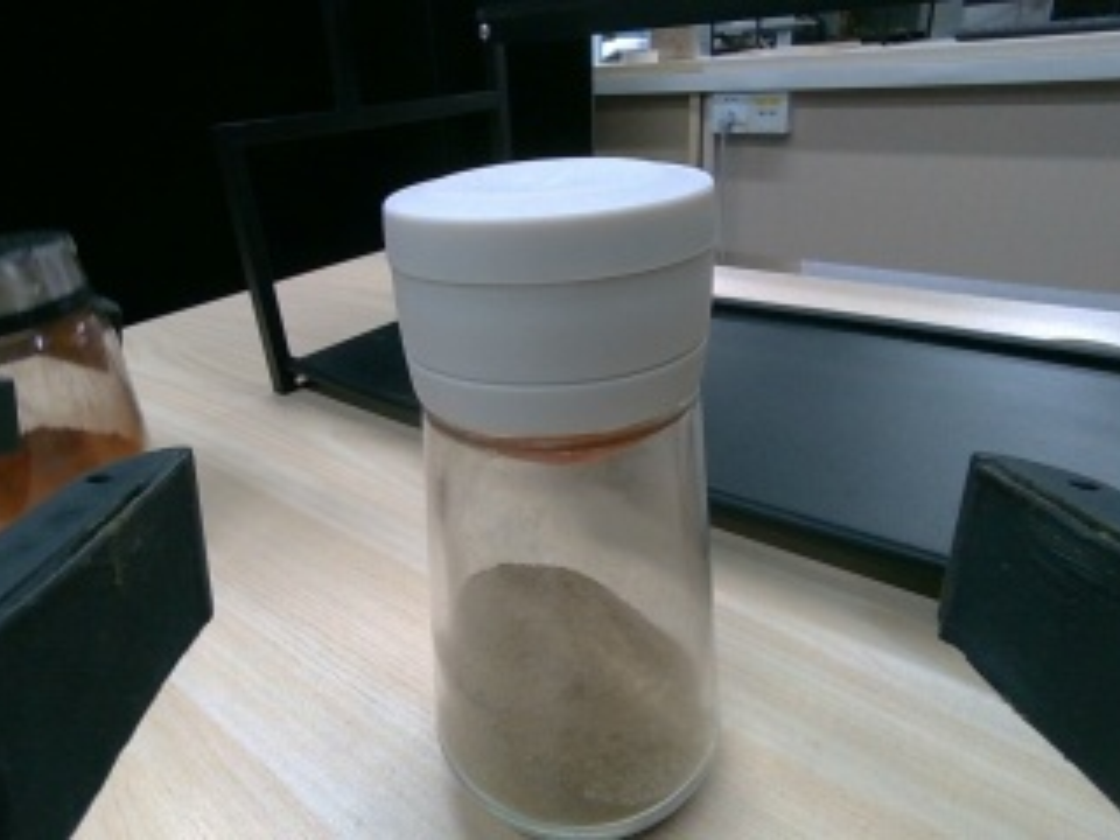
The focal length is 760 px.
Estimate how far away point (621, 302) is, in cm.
11.9
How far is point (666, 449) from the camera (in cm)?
13.9
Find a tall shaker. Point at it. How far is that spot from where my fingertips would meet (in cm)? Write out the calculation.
Where the fingertips would meet: at (559, 464), depth ≈ 11.2 cm
Tall shaker: at (554, 488), depth ≈ 13.6 cm
Forward = object depth − fingertip depth = 13.6 − 11.2 = 2.4 cm
Right of the fingertips ≈ 0.1 cm
Down from the fingertips ≈ 0.6 cm
Straight-line distance = √(forward² + right² + down²) = √(2.4² + 0.1² + 0.6²) = 2.5 cm
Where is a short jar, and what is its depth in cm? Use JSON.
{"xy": [22, 376], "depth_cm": 24.0}
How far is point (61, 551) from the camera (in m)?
0.07
